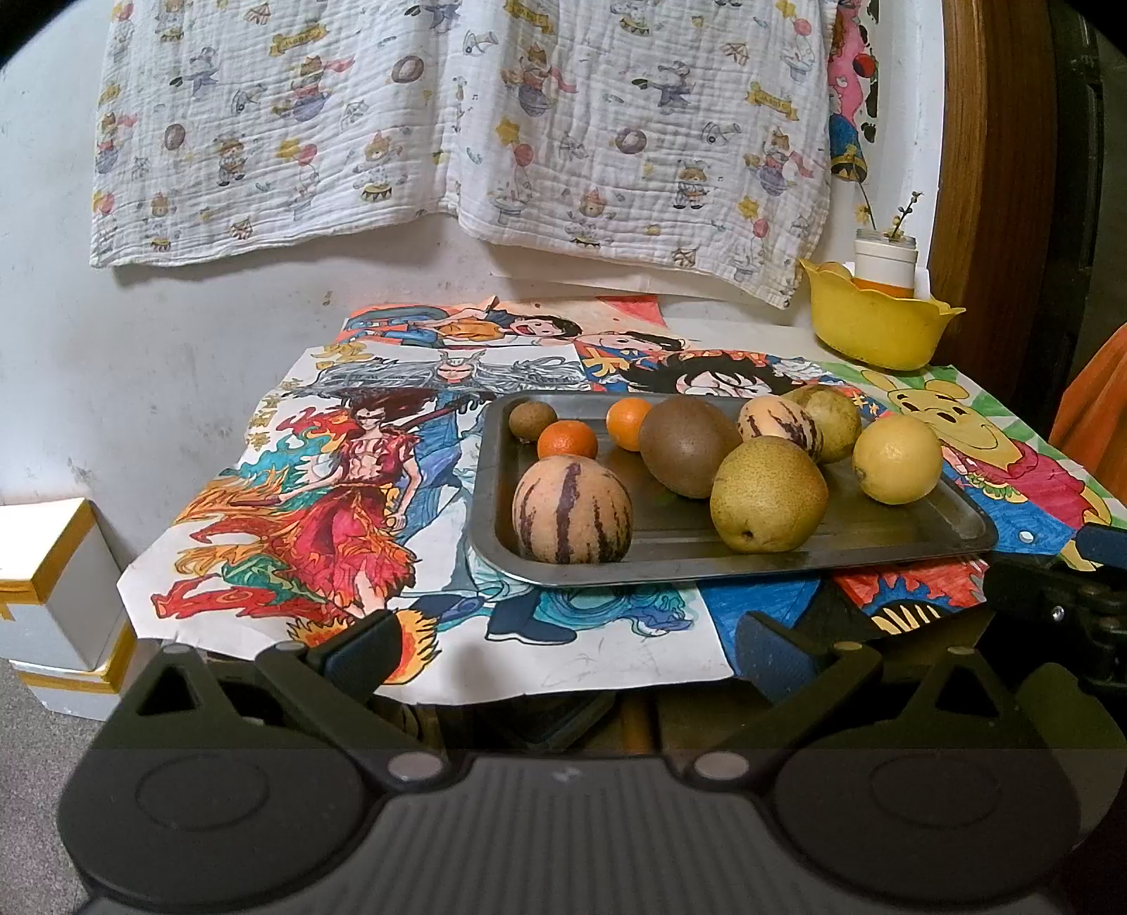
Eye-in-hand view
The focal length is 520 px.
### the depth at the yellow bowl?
~19.2 inches.

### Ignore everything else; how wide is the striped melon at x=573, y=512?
~1.9 inches.

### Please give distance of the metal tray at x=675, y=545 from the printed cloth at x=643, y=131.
~19.5 inches.

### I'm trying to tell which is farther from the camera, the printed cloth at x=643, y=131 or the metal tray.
The printed cloth.

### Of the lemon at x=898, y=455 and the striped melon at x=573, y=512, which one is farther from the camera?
The lemon.

